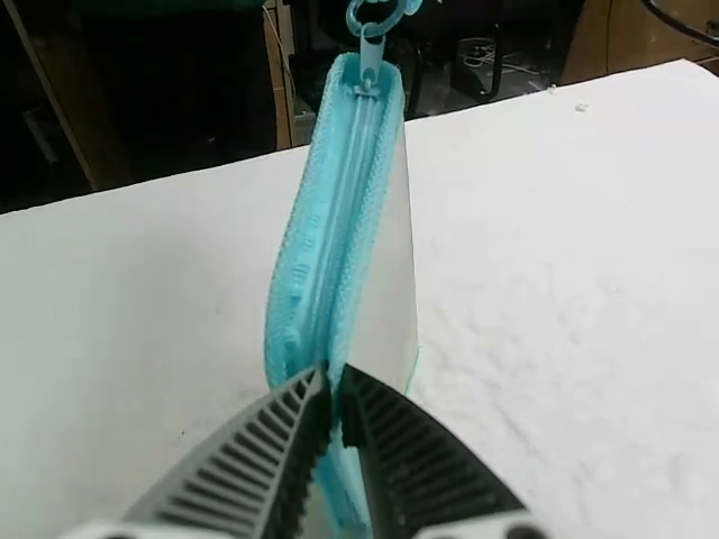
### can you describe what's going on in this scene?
a gripper with dark ribbed fingers is at a light blue zip pouch that's upright above a white table. the zip runs along the pouch's edge, with a ring on its pull at the top. behind the table it's dark, with some brown furniture and cables.

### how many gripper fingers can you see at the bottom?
two

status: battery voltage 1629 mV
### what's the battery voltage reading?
1629 mV

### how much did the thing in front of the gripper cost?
can't tell from the photo

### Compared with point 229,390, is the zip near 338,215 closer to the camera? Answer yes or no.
yes

